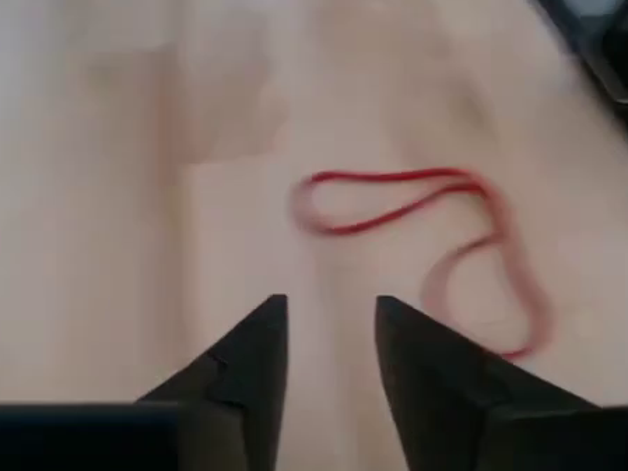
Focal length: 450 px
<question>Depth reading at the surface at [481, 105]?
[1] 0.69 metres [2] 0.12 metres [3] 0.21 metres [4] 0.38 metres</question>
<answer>[3] 0.21 metres</answer>
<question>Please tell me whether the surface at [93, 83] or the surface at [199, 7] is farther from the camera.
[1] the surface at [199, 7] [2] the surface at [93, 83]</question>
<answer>[1] the surface at [199, 7]</answer>
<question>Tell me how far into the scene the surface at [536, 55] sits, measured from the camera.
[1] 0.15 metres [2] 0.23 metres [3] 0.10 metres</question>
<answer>[2] 0.23 metres</answer>
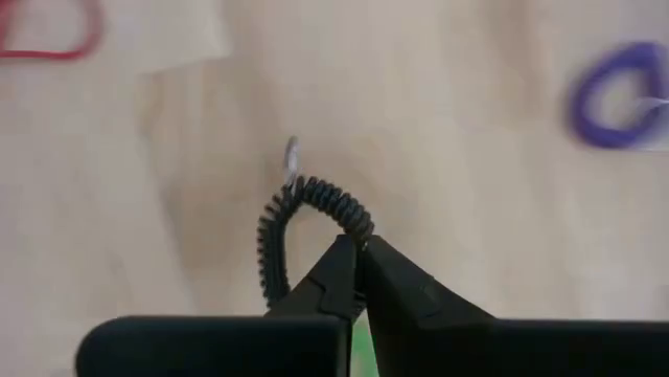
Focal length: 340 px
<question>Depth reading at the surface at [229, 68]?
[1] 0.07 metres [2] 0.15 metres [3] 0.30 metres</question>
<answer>[2] 0.15 metres</answer>
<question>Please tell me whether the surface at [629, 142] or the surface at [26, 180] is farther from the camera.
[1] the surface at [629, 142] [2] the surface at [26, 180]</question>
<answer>[1] the surface at [629, 142]</answer>
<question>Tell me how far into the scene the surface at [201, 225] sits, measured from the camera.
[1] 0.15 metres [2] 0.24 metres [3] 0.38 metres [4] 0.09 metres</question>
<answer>[1] 0.15 metres</answer>
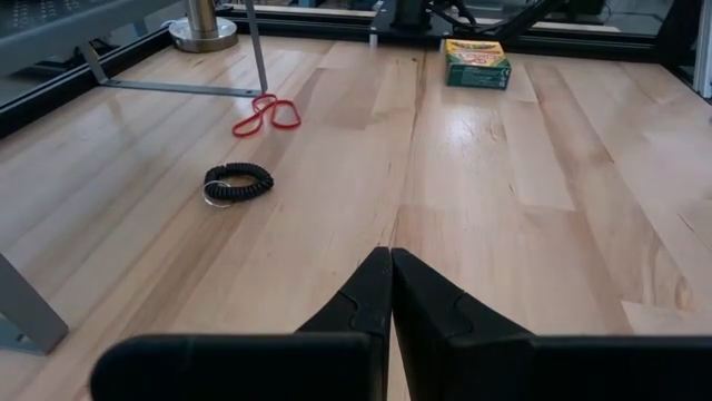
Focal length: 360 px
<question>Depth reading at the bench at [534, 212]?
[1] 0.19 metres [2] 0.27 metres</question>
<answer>[2] 0.27 metres</answer>
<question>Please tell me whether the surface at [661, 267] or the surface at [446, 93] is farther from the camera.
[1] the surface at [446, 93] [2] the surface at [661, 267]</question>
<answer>[1] the surface at [446, 93]</answer>
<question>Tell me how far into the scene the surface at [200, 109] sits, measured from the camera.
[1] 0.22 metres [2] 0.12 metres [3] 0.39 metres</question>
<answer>[3] 0.39 metres</answer>
